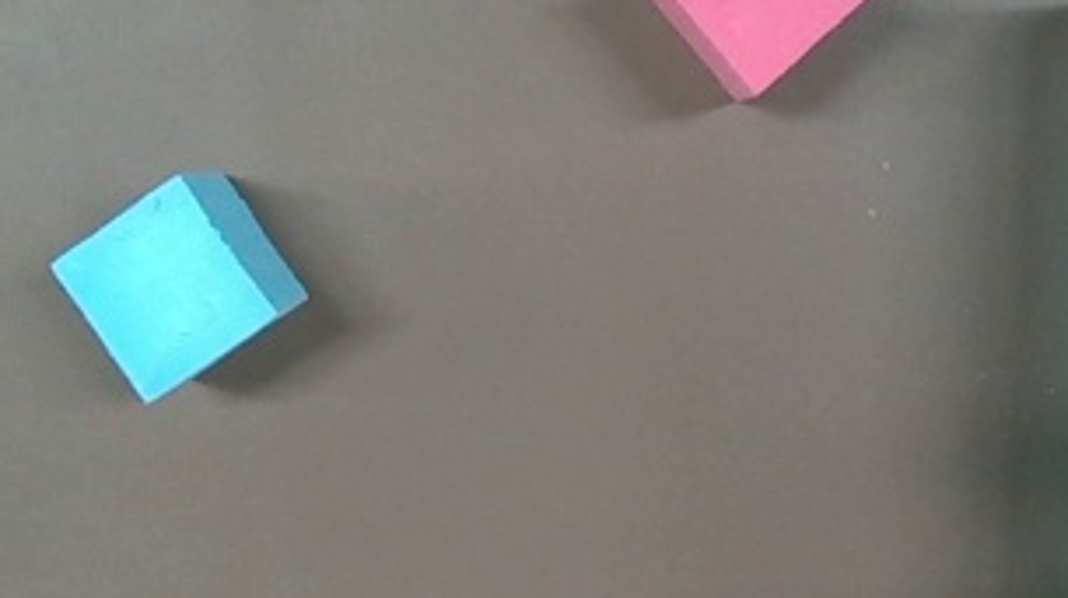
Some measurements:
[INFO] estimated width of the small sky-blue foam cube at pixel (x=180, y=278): 6.9 cm
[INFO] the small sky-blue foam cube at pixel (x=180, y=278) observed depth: 48.8 cm
